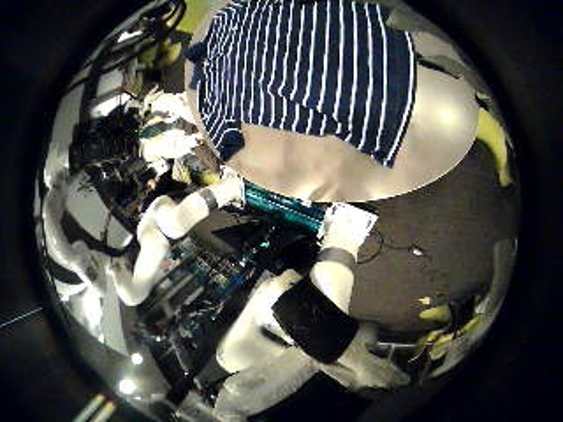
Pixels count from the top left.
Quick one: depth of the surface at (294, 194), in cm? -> 34.1 centimeters
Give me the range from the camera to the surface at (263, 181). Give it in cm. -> 37.8 centimeters
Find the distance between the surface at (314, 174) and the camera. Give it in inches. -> 11.3 inches
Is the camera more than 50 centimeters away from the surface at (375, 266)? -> yep
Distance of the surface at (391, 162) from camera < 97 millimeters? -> nope
